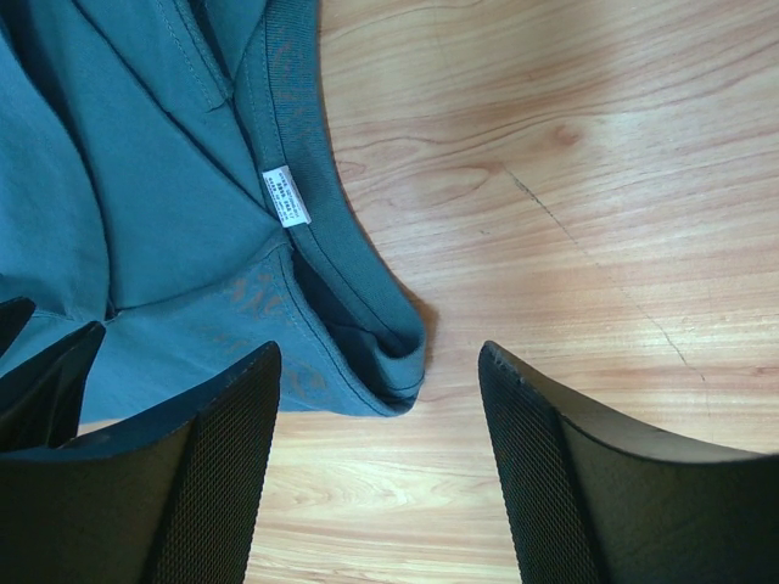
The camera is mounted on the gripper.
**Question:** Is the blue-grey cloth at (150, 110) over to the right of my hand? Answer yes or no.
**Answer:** No

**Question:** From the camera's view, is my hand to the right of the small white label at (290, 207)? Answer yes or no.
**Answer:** Yes

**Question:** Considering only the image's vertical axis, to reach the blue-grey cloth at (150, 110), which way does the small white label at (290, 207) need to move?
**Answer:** up

